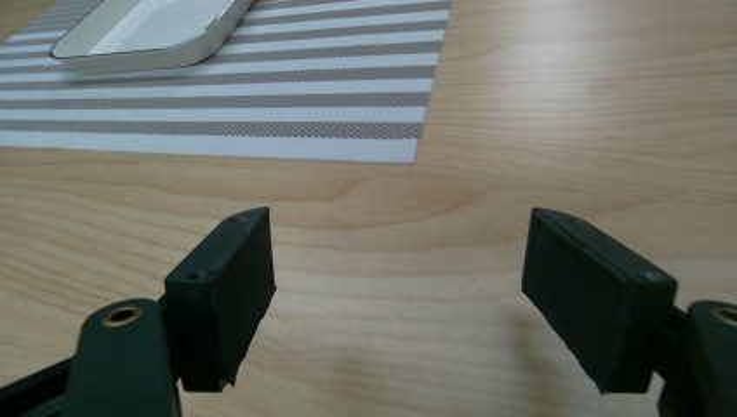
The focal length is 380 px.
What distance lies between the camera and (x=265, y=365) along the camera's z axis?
129 mm

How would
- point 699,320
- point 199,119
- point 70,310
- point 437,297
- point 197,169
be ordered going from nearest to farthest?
point 699,320, point 437,297, point 70,310, point 197,169, point 199,119

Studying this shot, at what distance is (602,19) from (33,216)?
322 millimetres

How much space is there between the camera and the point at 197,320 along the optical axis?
6.6cm

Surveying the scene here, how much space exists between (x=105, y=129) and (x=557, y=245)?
0.270 m

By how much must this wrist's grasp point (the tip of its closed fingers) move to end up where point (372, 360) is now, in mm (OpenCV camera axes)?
(-7, 43, 9)

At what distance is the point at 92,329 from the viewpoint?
61 mm

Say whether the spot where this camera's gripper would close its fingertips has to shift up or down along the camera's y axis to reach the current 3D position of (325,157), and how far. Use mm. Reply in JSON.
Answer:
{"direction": "up", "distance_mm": 31}

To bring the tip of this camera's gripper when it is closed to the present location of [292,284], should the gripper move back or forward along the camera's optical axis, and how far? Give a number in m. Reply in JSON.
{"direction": "forward", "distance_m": 0.032}

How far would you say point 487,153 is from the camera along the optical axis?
160 millimetres

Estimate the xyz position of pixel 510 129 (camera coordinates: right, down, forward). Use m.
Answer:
(0.062, -0.034, 0.165)

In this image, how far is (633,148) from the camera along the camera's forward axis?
145 mm

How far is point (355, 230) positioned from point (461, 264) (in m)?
0.044

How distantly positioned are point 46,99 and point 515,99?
1.099ft

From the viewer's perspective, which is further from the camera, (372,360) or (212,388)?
(372,360)

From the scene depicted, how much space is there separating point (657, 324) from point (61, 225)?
25.0 cm

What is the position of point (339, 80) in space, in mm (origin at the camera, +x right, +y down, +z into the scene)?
(-16, -72, 215)

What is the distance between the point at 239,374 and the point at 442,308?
0.239ft

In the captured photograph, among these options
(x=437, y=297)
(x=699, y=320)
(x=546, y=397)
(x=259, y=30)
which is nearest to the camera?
(x=699, y=320)

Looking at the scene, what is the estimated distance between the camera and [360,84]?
0.208m

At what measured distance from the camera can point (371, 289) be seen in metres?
0.136

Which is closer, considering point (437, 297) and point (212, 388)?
point (212, 388)

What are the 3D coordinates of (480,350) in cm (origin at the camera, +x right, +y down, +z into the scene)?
(3.5, 4.4, 11.6)

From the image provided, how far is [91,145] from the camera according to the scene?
9.26 inches

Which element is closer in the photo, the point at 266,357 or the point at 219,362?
the point at 219,362

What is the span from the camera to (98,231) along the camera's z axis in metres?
0.187

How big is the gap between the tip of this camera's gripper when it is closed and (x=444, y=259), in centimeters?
3.3
